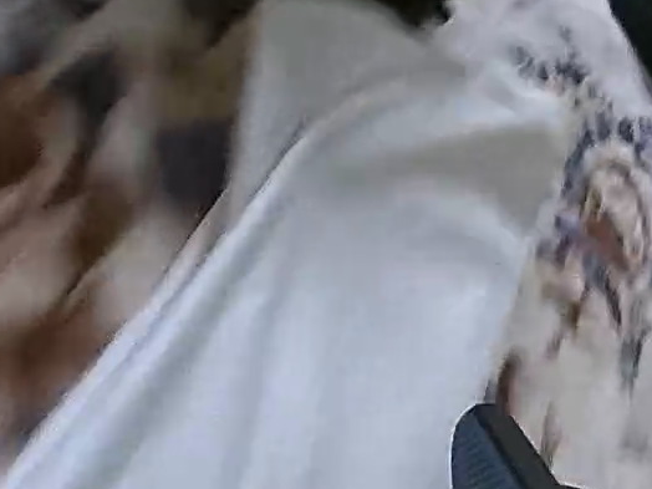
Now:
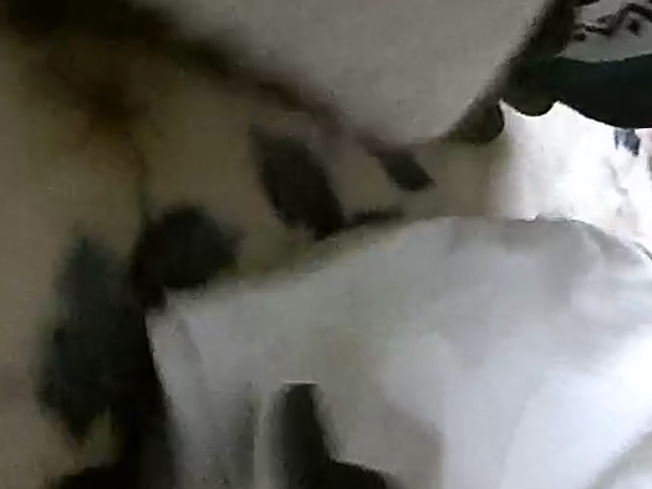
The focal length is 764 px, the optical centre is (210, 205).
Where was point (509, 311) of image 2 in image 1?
[391, 65]
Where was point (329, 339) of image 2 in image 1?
[294, 38]
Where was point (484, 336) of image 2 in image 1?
[376, 70]
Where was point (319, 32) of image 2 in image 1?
out of view
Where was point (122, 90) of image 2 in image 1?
out of view
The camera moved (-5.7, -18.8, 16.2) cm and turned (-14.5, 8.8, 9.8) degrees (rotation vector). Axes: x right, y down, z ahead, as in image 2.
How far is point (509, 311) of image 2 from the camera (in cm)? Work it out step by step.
Match in image 1: (391, 65)
Lens distortion: too large to triangulate
Depth ~ 16.9 cm
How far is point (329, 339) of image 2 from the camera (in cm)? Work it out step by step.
Match in image 1: (294, 38)
Lens distortion: small
With the camera's turn undone = (294, 38) rotated by (14.5, -8.8, -9.8) degrees = (129, -183)
Disparity in y = -183 - 339 = -522 px
Pixels from centre = -183 - 205 = -388 px
Depth = (focal length * move down - pixels from centre * move ahead) / disparity = (764 * (-18.8) - (-388) * 16.2) / (-522) = (-14363.2 - (-6285.6)) / (-522) = -8077.6 / (-522) = 15.5 cm
